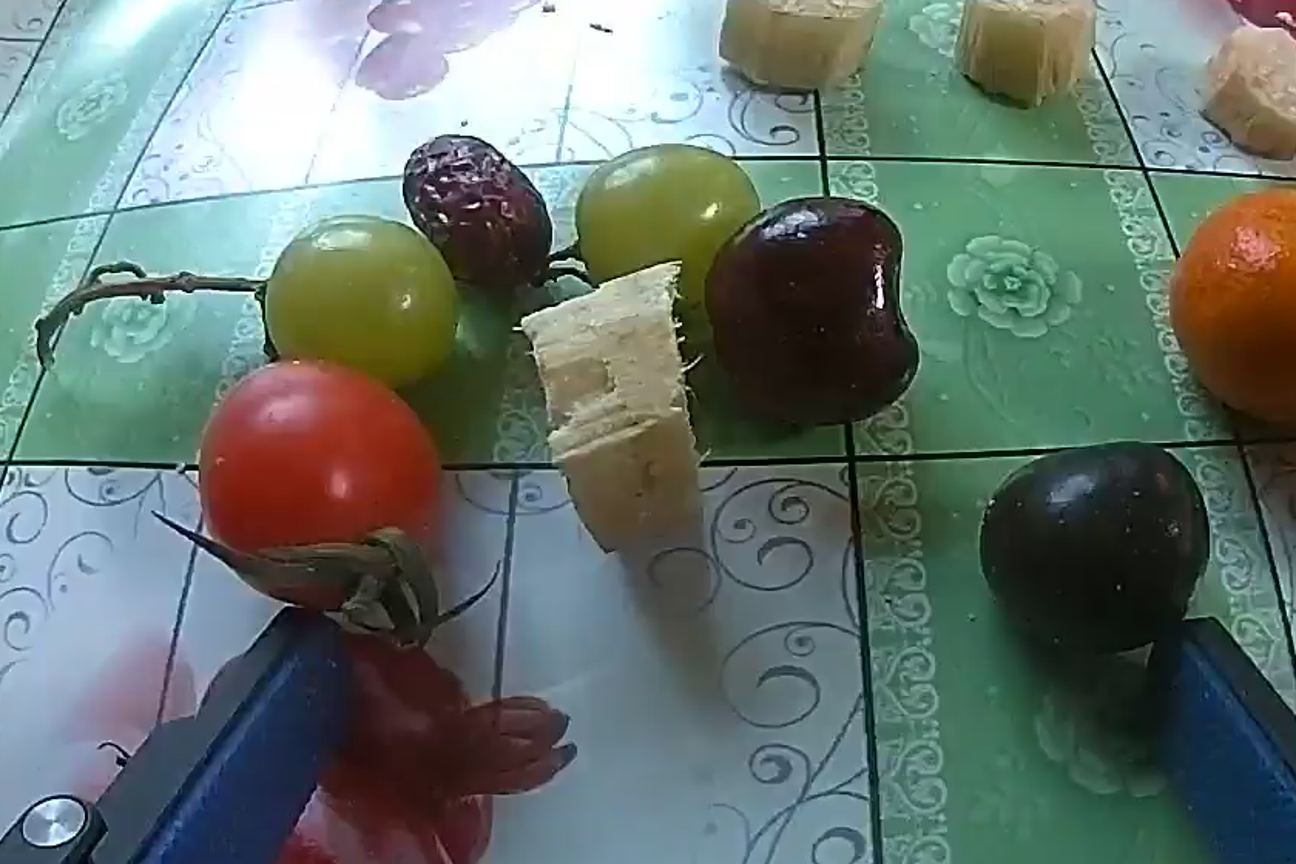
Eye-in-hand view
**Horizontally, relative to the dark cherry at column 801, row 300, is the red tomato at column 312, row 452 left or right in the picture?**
left

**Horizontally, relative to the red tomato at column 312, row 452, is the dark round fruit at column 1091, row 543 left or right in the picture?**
right

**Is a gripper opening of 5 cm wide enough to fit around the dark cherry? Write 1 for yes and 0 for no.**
1

